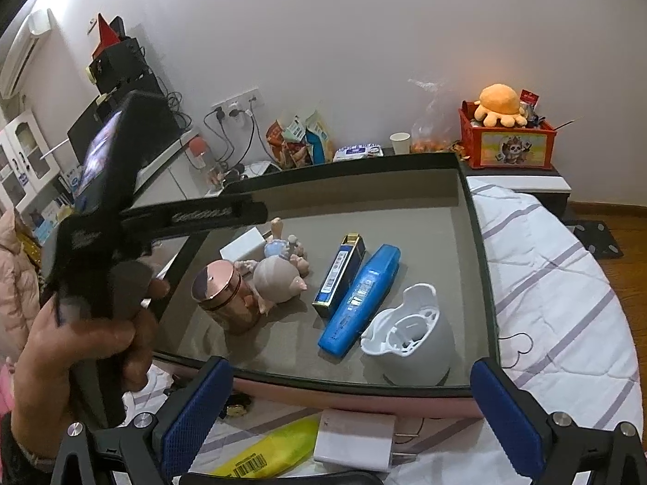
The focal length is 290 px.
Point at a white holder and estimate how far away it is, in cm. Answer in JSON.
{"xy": [413, 332], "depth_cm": 17.3}
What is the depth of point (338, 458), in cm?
14.7
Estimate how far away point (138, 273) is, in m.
0.123
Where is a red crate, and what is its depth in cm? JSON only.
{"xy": [510, 141], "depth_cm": 76.1}
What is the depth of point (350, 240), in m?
0.258
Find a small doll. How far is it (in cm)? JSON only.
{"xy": [281, 266], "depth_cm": 23.1}
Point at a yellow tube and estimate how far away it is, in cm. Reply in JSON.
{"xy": [267, 452], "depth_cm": 16.0}
